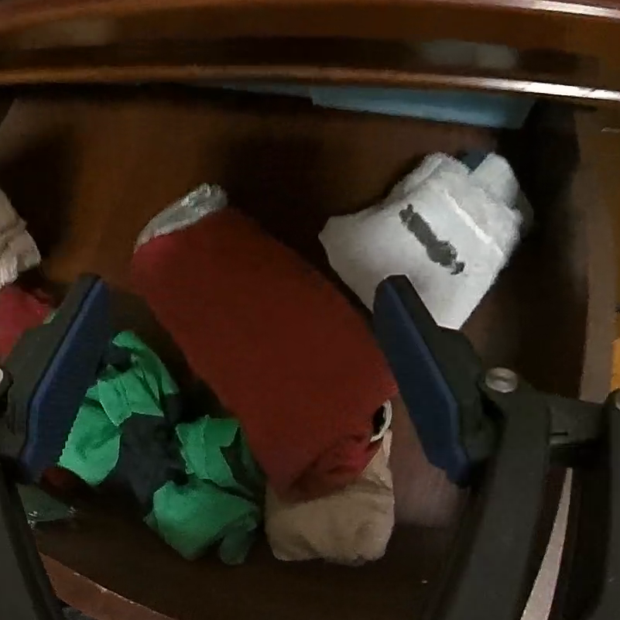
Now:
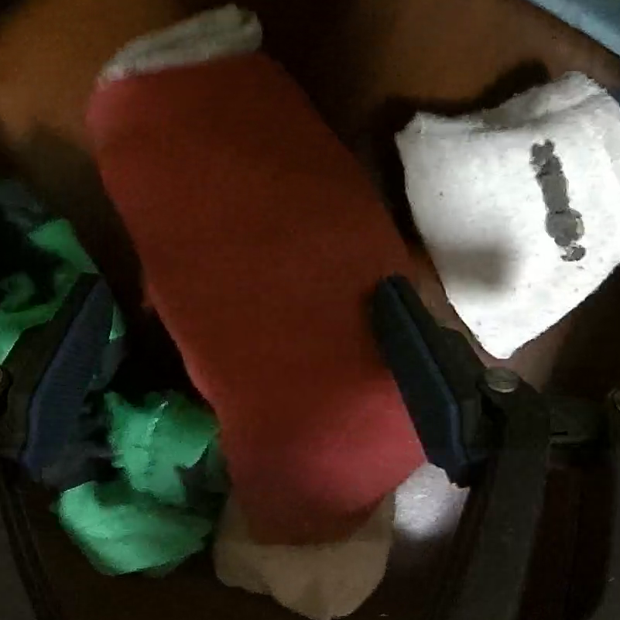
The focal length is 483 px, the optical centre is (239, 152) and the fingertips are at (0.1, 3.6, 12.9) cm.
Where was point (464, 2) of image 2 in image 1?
[358, 133]
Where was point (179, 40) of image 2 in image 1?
[179, 211]
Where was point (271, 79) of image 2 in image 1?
[238, 221]
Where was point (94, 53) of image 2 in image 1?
[128, 231]
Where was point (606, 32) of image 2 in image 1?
[465, 115]
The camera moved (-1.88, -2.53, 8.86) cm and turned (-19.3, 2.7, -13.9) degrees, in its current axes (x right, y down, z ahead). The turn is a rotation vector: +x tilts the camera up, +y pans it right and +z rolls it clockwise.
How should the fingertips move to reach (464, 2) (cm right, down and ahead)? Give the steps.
In image 1: (358, 133)
Lens distortion: too large to triangulate
Depth ≈ 16.0 cm
Right of the camera ≈ 8.4 cm
Down from the camera ≈ -5.6 cm
Offset = (right, down, depth) − fingertips = (8.4, -5.6, 16.0) − (0.1, 3.6, 12.9) = (8.3, -9.2, 3.1) cm
Between the fingers? no
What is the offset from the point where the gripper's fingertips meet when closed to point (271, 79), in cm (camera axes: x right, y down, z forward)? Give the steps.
In image 1: (238, 221)
Lens distortion: small
With the camera's turn undone = (238, 221) rotated by (19.3, -2.7, 13.9) degrees = (218, 53)
Disparity in x = 218 − 271 = -53 px
Pixels from centre = 218 − 239 = -21 px
Depth = (focal length × move right − pixels from centre × move ahead) / disparity = (483 × (-1.88) − (-21) × 8.86) / (-53) = (-908.04 − (-186.06)) / (-53) = -721.98 / (-53) = 13.6 cm
Right of the camera = (x − centre x) × depth / focal length = (271 − 239) × 13.6 / 483 = 0.9 cm
Down from the camera = (y − centre y) × depth / focal length = (79 − 152) × 13.6 / 483 = -2.1 cm
Offset = (right, down, depth) − fingertips = (0.9, -2.1, 13.6) − (0.1, 3.6, 12.9) = (0.8, -5.7, 0.7) cm
Between the fingers? no
